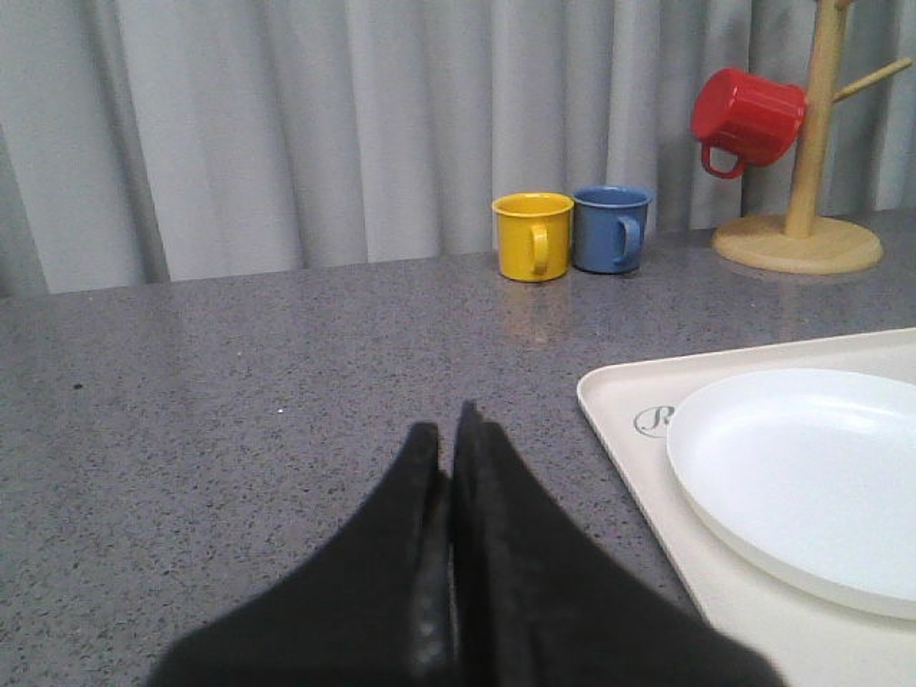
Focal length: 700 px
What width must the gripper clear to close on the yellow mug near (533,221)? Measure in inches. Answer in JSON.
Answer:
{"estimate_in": 2.6}
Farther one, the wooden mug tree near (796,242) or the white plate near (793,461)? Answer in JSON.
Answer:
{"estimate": "wooden mug tree"}
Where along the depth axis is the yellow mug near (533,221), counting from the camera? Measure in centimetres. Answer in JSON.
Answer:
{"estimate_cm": 62.8}
